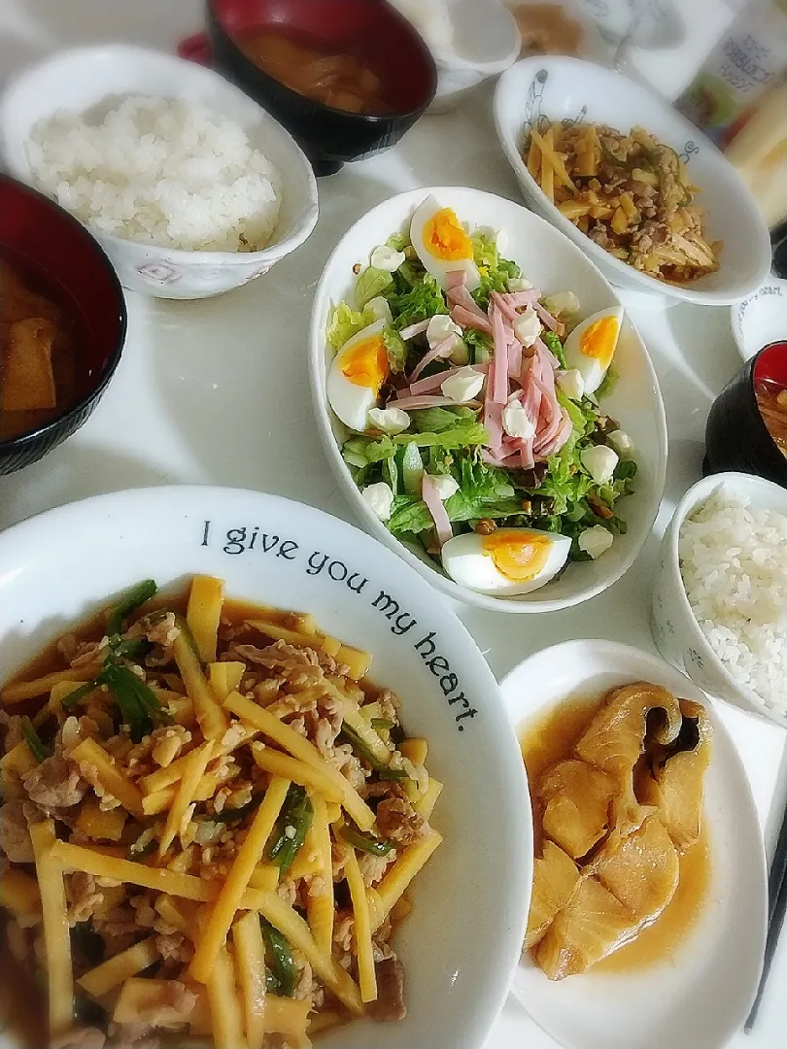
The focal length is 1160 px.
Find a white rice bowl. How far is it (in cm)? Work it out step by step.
Location: (159, 174)
Edge pixels: (27, 145), (279, 204)
Apparent size = sqrt((279 - 27)^2 + (204 - 145)^2) = 259 px
True size ≈ 11.4 cm
Distance = focal length * true size / apparent size = 1160 * 11.4 / 259 = 51.1 cm
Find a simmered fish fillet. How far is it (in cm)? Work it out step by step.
Location: (629, 741)
Edge pixels: (617, 829), (644, 682)
Apparent size = sqrt((644 - 617)^2 + (829 - 682)^2) = 149 px
True size ≈ 6.5 cm
Distance = focal length * true size / apparent size = 1160 * 6.5 / 149 = 50.6 cm
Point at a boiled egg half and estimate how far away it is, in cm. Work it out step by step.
Location: (505, 559)
Edge pixels: (443, 564), (567, 555)
Apparent size = sqrt((567 - 443)^2 + (564 - 555)^2) = 124 px
True size ≈ 5.5 cm
Distance = focal length * true size / apparent size = 1160 * 5.5 / 124 = 51.5 cm
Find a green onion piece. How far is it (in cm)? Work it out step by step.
Location: (290, 828)
Edge pixels: (279, 869), (302, 787)
Apparent size = sqrt((302 - 279)^2 + (869 - 787)^2) = 85 px
True size ≈ 3.0 cm
Distance = focal length * true size / apparent size = 1160 * 3.0 / 85 = 40.9 cm
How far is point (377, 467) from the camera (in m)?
0.521
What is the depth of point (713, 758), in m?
0.529
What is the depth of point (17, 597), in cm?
40.8
